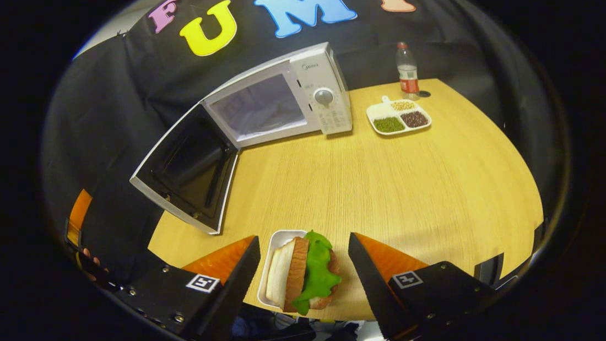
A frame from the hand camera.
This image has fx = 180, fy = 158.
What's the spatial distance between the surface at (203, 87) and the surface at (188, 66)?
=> 16.6 cm
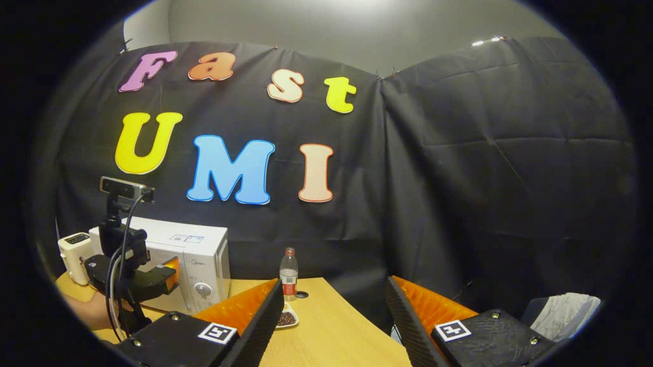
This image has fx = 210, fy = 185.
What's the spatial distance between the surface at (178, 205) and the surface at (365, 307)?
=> 102.3 cm
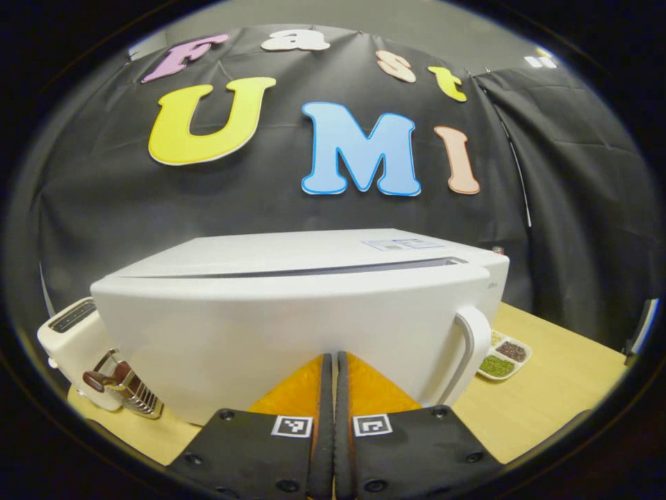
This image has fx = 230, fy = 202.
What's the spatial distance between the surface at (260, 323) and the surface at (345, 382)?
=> 6.4 cm
